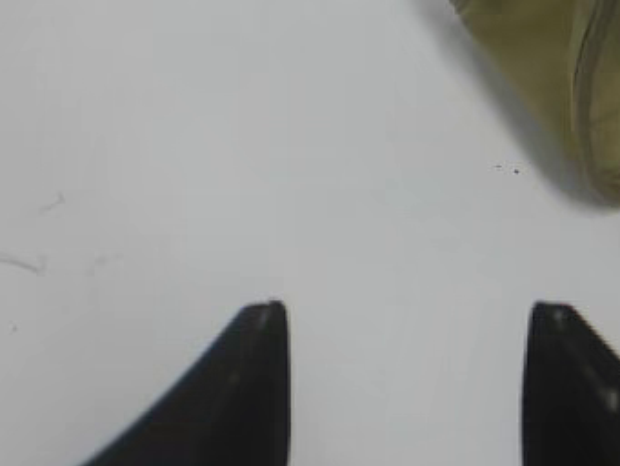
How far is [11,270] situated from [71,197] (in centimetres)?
4.0

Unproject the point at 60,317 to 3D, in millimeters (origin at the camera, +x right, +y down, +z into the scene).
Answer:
(-97, 32, 370)

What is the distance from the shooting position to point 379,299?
0.355 m

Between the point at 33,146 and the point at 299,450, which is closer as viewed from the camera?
the point at 299,450

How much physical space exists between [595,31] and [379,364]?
14.6 centimetres

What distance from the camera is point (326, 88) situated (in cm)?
42.1

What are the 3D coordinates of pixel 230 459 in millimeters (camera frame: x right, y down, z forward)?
(-7, 21, 89)

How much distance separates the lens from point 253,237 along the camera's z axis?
0.379 m

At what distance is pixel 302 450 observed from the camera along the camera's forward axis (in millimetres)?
326

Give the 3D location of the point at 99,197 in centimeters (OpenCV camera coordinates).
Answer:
(-9.2, -1.6, 40.2)

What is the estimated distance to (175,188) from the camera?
1.310 ft

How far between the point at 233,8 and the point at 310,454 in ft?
0.789

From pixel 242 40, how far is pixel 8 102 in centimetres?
11.5

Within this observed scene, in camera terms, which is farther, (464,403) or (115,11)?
(115,11)

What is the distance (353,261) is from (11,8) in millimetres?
248

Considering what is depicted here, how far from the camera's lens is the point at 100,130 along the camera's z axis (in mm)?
425

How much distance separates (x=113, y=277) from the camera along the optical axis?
1.238ft

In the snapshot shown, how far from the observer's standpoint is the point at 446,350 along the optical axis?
0.339m

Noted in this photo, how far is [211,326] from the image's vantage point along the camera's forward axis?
0.358 metres

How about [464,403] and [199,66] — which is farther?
[199,66]

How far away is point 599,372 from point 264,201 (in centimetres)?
29.8
